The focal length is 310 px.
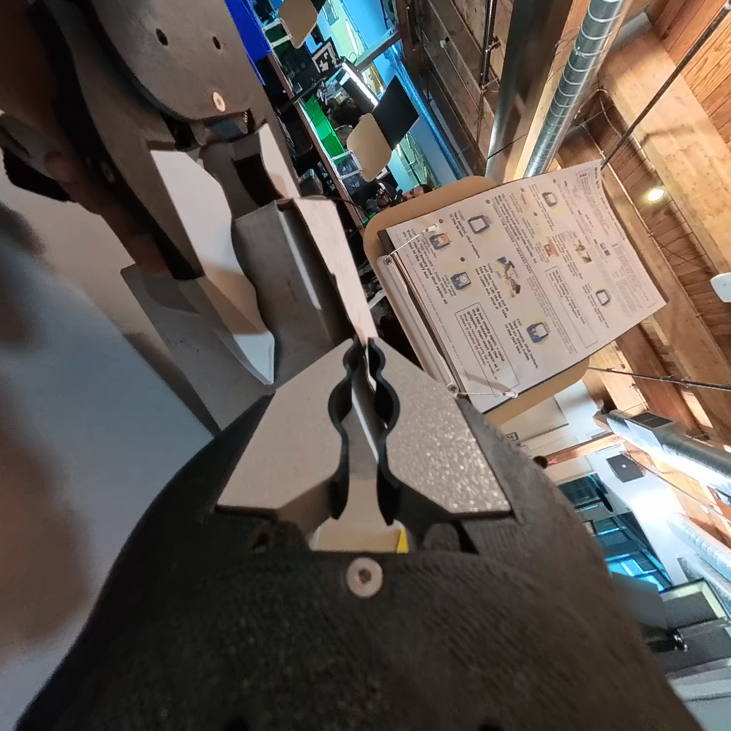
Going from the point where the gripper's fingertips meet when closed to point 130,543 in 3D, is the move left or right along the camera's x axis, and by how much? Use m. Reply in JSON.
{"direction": "left", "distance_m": 0.045}

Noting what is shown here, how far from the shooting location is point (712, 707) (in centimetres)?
393.9

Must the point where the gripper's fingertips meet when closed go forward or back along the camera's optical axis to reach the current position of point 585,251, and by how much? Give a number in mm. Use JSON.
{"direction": "forward", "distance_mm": 338}

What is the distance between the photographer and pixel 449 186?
45.5cm

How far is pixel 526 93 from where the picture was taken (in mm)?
3220

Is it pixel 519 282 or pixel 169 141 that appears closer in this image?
pixel 169 141

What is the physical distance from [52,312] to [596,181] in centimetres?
74.7

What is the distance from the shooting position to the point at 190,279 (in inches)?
4.60

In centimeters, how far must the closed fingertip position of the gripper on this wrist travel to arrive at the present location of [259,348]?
5.1

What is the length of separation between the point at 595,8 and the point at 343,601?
345.1 cm

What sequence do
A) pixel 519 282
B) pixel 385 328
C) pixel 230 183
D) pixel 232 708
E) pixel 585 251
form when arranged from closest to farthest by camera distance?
pixel 232 708 < pixel 230 183 < pixel 519 282 < pixel 585 251 < pixel 385 328

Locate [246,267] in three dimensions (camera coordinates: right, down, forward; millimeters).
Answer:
(-53, -44, 136)

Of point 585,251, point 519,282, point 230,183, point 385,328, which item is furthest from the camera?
point 385,328

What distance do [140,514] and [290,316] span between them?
0.398 feet

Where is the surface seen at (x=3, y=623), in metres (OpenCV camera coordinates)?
(-0.119, 0.085, 0.101)

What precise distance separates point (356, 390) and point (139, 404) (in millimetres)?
125

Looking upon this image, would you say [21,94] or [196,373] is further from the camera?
[196,373]

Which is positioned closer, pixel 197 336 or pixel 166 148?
pixel 166 148

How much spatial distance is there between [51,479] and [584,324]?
1.861 feet

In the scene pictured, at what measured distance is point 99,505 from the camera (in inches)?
5.38

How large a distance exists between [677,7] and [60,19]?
4.260 m

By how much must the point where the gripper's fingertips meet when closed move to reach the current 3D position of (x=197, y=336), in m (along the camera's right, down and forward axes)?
(-0.090, -0.001, 0.011)

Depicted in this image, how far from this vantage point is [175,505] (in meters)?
0.064

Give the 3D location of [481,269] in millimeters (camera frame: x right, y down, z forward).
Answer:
(164, -135, 434)

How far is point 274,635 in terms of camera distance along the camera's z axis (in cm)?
4.4

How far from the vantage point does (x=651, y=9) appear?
250.9cm

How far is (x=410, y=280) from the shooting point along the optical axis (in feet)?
1.362
